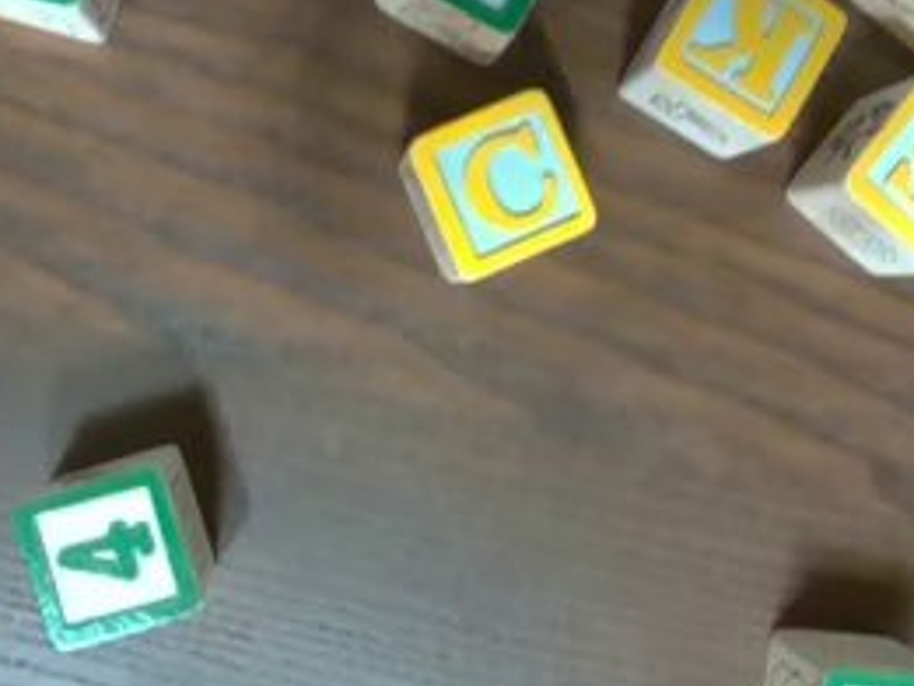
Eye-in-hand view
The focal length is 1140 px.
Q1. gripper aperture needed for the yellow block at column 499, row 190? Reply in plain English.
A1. Best guess: 0.032 m.

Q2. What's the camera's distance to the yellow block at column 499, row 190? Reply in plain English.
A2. I'd say 0.222 m.

